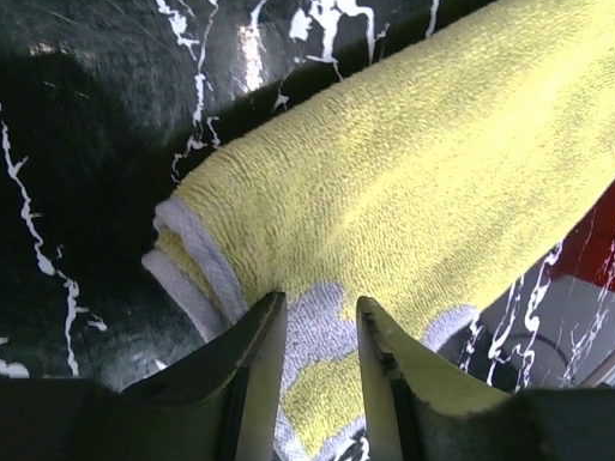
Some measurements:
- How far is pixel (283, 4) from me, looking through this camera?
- 12.3 centimetres
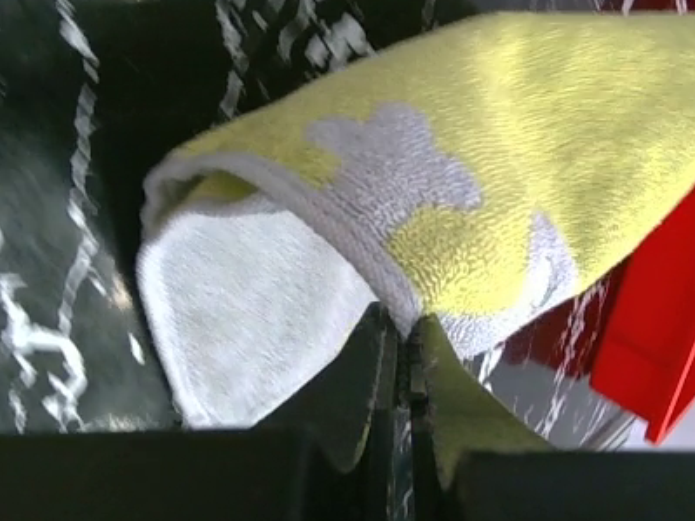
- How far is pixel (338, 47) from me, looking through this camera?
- 22.2 centimetres
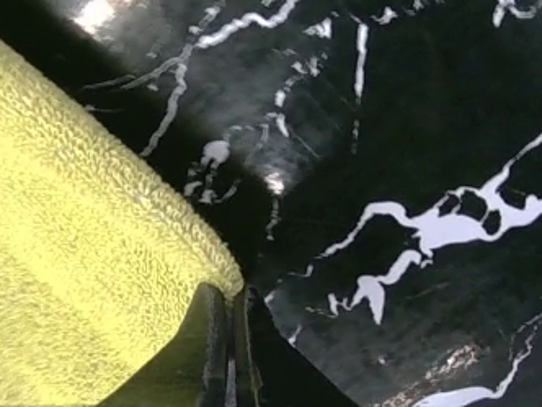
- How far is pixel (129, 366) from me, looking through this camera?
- 17.7 centimetres
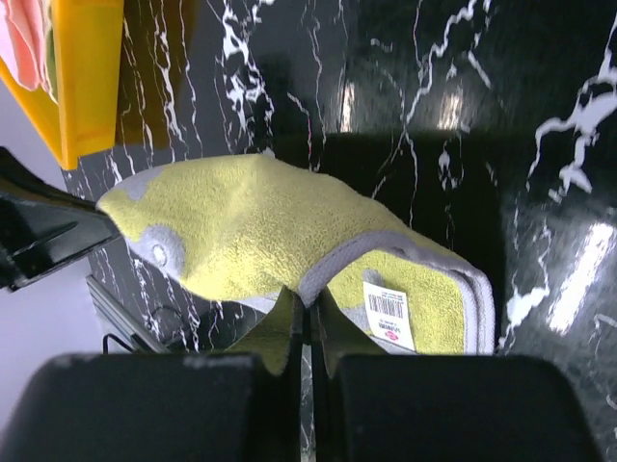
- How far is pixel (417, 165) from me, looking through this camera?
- 20.3 centimetres
